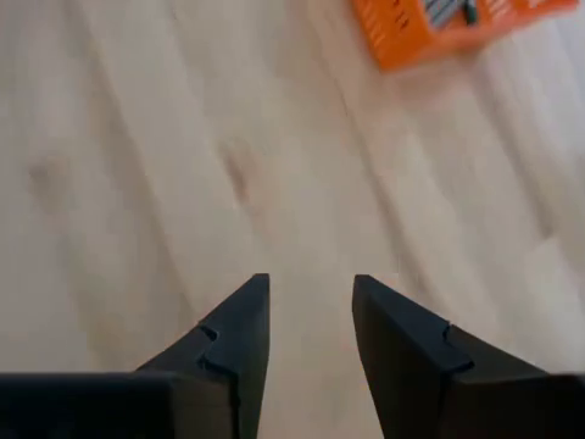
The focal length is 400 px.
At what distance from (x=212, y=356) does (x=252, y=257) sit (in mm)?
150

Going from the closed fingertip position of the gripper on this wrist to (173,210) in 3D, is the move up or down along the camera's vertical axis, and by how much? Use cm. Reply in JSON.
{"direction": "up", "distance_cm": 2.4}

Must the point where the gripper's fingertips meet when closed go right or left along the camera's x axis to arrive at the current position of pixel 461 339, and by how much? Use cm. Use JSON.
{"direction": "right", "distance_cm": 2.3}

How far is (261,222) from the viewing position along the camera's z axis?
21.8cm

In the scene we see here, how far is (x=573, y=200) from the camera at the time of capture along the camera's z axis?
1.084 feet

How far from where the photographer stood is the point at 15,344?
0.163 metres

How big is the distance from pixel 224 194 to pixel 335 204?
0.067m

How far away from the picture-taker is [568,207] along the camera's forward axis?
325 millimetres

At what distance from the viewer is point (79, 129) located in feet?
0.623

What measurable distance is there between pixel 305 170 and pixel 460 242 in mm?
121

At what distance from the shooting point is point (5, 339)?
0.531 feet

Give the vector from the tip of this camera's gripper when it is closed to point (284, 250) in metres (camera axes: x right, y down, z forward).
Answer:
(-0.011, -0.002, 0.111)

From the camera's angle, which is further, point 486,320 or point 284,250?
point 486,320

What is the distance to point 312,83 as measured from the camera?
0.816 ft

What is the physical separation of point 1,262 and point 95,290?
0.040m

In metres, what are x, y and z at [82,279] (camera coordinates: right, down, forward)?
(-0.096, 0.028, 0.178)

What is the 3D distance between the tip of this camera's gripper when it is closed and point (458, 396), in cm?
5.4

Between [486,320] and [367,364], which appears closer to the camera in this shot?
[367,364]

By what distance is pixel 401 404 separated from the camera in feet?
0.252

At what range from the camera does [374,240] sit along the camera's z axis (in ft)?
0.803

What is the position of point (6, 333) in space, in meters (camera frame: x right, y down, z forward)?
(-0.121, 0.048, 0.162)

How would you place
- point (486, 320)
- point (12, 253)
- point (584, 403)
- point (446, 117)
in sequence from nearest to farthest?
point (584, 403), point (12, 253), point (486, 320), point (446, 117)

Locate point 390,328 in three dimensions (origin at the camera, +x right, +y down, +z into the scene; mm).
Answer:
(20, 22, 80)

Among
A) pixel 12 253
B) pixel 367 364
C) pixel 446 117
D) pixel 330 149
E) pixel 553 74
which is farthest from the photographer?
pixel 553 74

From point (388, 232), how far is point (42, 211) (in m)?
0.189

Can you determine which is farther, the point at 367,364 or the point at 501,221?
the point at 501,221

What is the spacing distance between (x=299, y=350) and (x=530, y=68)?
307 mm
